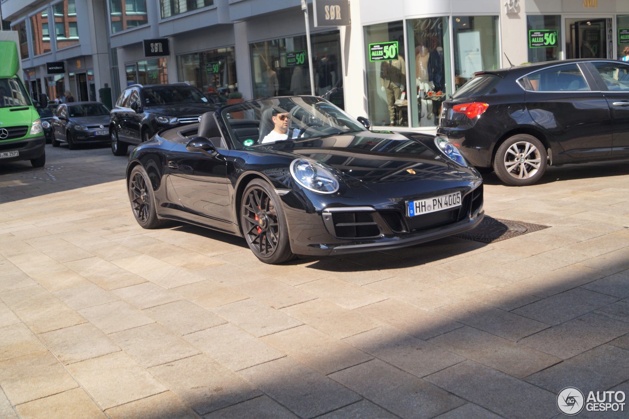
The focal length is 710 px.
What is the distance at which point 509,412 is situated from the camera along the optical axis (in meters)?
3.03

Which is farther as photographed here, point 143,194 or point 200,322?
point 143,194

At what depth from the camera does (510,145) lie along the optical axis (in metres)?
8.99

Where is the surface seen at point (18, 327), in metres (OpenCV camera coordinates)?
(-1.98, 0.79, 4.74)

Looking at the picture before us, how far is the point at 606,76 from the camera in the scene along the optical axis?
918 cm

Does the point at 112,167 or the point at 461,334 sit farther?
the point at 112,167

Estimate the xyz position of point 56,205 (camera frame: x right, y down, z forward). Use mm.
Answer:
(-3908, -63, 10703)

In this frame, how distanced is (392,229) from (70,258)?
3327mm

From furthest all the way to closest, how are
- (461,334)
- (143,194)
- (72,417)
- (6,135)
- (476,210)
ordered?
(6,135), (143,194), (476,210), (461,334), (72,417)

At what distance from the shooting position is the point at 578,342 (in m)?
3.75

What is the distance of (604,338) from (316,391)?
1.60 m

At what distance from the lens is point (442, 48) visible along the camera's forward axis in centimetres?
1655

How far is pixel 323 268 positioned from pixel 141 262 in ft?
5.85

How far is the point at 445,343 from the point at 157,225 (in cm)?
479

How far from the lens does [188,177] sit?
689 centimetres

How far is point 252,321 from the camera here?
4496 mm

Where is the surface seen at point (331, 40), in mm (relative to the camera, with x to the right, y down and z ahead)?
(479, -4650, 19391)

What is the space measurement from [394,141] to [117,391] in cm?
360

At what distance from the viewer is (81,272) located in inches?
243

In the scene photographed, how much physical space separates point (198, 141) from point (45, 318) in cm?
216

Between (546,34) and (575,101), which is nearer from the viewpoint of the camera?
(575,101)

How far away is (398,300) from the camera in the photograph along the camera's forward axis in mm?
4711

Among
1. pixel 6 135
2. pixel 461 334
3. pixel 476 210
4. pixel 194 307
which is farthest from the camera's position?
pixel 6 135
